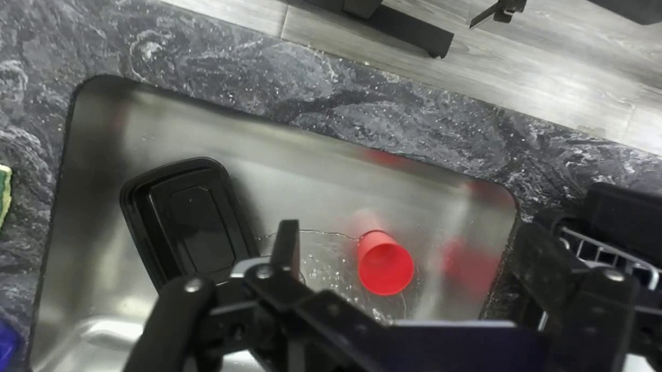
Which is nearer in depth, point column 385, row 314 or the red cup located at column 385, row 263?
red cup located at column 385, row 263
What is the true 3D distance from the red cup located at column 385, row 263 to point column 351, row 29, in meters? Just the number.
0.91
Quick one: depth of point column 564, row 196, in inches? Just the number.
19
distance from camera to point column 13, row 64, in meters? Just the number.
0.40
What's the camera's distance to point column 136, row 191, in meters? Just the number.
0.54
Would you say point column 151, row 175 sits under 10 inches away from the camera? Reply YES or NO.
NO
